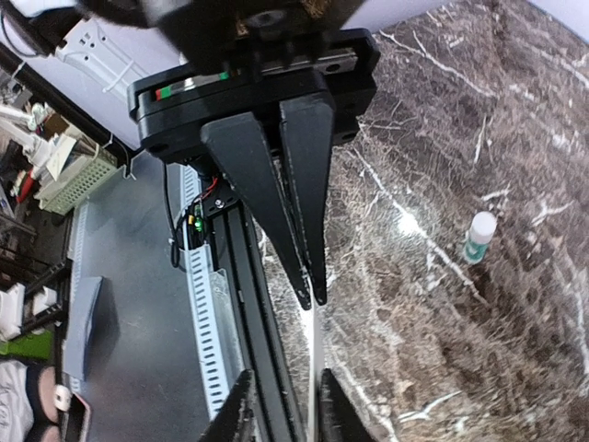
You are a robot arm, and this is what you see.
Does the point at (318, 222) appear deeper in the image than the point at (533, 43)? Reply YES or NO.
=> NO
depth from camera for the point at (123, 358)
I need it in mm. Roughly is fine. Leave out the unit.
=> 461
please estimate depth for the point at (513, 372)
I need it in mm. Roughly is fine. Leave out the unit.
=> 245
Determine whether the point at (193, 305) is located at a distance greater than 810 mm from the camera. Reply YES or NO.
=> NO
